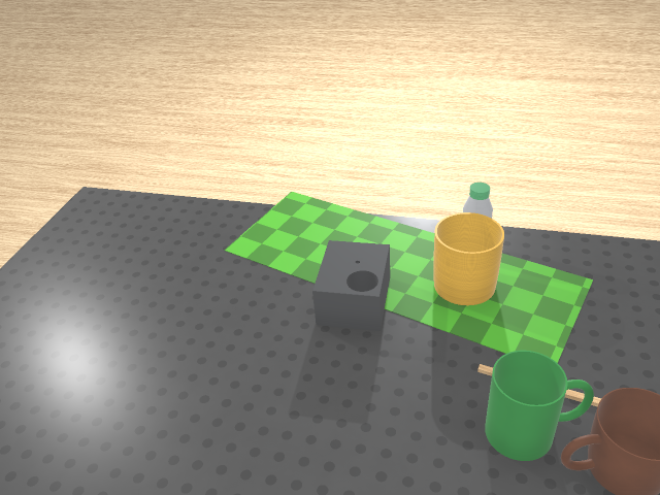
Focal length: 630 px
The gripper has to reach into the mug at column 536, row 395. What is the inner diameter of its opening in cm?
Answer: Approx. 8 cm
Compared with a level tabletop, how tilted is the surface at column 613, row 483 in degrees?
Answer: Approx. 84°
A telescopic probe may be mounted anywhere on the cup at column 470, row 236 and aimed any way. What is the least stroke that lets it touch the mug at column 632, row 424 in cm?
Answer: Approx. 25 cm
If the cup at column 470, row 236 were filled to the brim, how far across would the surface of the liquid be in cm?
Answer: Approx. 9 cm
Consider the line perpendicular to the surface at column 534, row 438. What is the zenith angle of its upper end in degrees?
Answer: Approx. 90°
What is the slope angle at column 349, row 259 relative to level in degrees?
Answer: Approx. 0°
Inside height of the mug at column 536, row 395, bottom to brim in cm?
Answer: Approx. 10 cm
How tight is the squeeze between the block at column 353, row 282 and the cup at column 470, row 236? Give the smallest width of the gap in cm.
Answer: Approx. 7 cm
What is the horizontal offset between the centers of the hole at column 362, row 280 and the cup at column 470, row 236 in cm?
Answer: Approx. 17 cm
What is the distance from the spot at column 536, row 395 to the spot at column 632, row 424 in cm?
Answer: Approx. 11 cm
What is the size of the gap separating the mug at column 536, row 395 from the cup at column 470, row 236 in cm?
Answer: Approx. 18 cm
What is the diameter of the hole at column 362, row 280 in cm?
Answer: Approx. 5 cm
